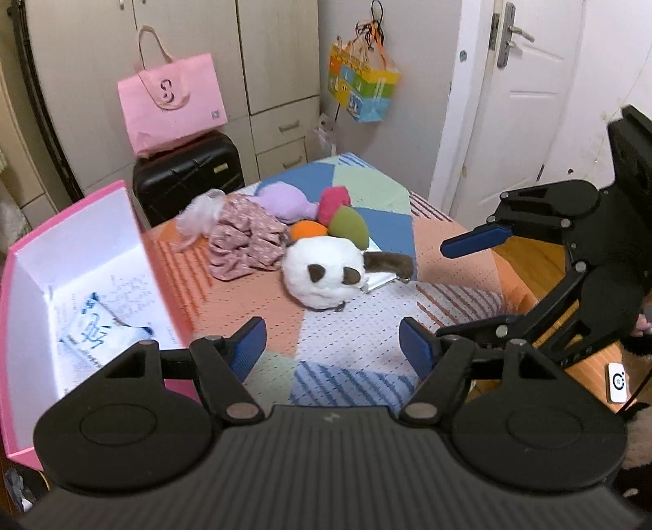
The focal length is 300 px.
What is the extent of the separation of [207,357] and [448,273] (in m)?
0.33

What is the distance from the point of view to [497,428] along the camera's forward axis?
0.158ft

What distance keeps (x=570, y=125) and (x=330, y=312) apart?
1.63m

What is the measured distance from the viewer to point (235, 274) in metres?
0.35

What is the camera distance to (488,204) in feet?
3.96

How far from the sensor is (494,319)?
0.16 metres

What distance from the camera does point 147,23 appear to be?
0.61 m

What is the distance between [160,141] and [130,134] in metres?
0.10

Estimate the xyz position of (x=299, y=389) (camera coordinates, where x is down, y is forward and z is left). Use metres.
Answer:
(0.129, 0.264, 0.028)

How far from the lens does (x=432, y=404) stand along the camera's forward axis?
61 millimetres

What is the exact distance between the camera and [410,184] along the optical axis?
1.04m

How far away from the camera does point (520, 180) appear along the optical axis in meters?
1.26

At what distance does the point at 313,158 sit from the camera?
4.487ft

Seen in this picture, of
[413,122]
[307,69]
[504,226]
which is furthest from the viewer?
[307,69]

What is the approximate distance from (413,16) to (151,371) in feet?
3.21

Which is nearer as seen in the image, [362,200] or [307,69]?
[362,200]

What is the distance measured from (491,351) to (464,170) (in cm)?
101.6

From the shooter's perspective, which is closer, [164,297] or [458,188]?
[164,297]

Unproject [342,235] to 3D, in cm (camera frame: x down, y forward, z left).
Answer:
(-2.0, 34.7, -1.5)

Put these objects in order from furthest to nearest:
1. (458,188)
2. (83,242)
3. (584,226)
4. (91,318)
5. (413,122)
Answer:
(458,188) > (413,122) > (83,242) > (91,318) > (584,226)

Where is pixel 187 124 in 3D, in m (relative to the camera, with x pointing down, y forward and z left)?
(-0.388, 0.800, 0.435)

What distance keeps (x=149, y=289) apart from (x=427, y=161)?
2.845 ft

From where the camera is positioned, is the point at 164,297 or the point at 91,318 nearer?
the point at 164,297
